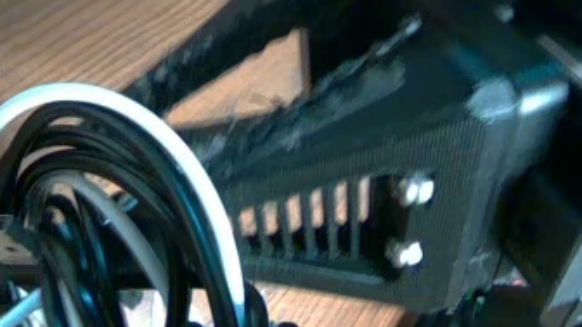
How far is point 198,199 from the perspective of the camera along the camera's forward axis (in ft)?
0.322

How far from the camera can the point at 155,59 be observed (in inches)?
10.85

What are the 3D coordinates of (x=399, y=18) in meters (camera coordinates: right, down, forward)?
(0.022, -0.030, 0.119)

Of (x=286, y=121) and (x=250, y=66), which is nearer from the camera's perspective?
(x=286, y=121)

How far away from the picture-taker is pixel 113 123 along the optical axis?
0.104 m

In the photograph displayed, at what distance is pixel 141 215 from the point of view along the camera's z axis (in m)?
0.113

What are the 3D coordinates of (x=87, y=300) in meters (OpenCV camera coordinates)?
(-0.040, 0.027, 0.109)

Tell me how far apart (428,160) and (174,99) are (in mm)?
57

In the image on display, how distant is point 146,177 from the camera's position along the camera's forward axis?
104mm

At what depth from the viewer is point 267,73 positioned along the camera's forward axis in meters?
0.325

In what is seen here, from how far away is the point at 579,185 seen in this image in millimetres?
107

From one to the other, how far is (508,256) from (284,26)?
7.0cm

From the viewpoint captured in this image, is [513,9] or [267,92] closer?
[513,9]

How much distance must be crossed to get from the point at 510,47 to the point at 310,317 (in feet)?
0.847

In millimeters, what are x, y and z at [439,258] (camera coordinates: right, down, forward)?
(31, 20, 121)

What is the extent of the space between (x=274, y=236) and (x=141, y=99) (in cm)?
4.2

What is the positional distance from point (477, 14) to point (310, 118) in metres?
0.036

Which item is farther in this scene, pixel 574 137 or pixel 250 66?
pixel 250 66

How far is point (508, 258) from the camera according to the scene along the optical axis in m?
0.125

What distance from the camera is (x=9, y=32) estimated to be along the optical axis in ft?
0.751

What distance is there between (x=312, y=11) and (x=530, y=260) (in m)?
0.070
